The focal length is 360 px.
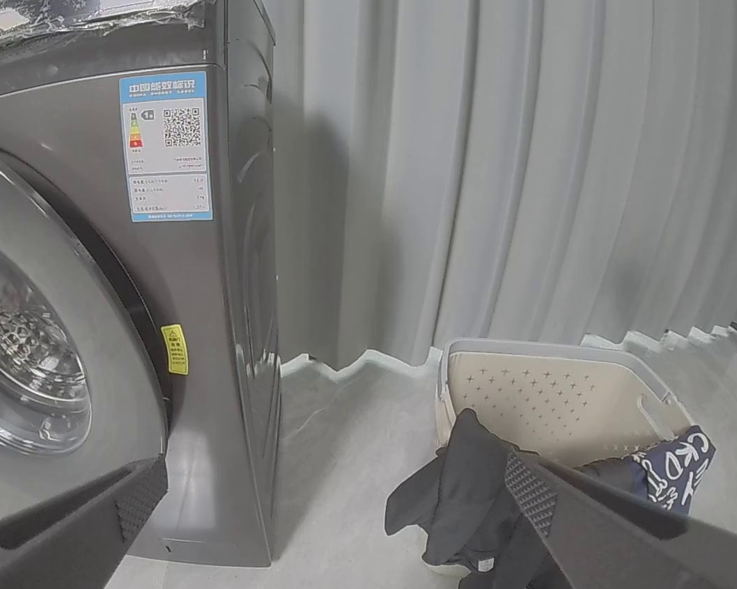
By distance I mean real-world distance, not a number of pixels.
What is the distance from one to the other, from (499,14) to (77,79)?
0.900 meters

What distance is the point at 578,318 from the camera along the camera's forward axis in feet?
3.679

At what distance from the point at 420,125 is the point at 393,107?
0.081 metres

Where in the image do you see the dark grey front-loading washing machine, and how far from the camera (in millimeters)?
[65, 81], 186 millimeters

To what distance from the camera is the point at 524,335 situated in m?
1.113

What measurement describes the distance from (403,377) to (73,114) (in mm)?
986

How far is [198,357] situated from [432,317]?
30.56 inches

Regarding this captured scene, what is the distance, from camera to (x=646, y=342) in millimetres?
1268

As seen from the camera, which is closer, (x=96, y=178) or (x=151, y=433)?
(x=96, y=178)

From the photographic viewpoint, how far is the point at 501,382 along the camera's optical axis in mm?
630

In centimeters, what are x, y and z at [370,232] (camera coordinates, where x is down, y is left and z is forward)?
(-15.6, -0.5, 90.1)

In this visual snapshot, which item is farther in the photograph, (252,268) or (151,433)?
(252,268)

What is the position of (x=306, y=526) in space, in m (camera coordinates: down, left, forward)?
(0.442, 0.108, 0.614)

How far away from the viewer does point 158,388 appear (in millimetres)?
269

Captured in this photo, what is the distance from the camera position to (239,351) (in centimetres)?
33.0

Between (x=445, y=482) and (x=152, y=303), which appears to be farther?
(x=445, y=482)

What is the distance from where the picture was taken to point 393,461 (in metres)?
0.778

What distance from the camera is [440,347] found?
113.5 cm
